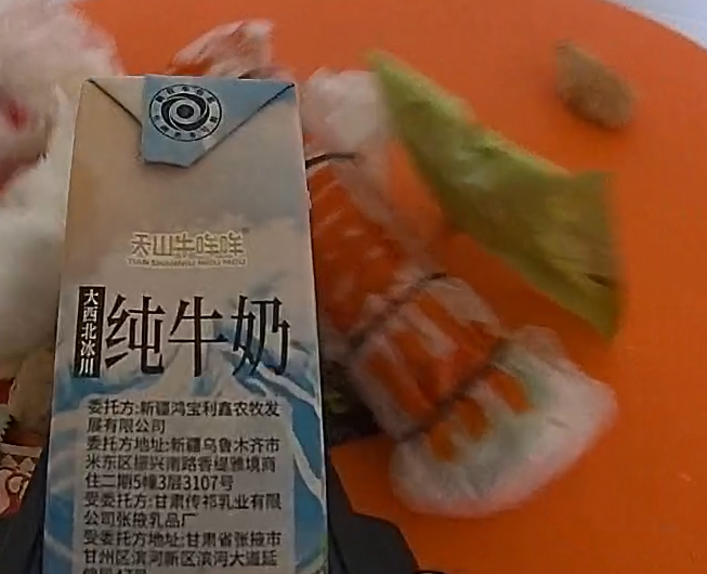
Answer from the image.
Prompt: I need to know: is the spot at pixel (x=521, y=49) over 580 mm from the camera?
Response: no

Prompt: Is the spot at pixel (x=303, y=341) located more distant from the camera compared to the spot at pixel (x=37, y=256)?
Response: no

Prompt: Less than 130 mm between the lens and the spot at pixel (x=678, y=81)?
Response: no

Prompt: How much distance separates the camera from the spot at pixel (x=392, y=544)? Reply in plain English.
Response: Roughly 93 mm.

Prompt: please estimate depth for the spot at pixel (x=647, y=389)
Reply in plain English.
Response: It's roughly 169 mm from the lens.

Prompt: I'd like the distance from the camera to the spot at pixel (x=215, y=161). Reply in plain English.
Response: About 101 mm from the camera.

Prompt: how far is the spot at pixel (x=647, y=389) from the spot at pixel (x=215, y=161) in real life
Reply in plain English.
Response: My estimate is 132 mm.

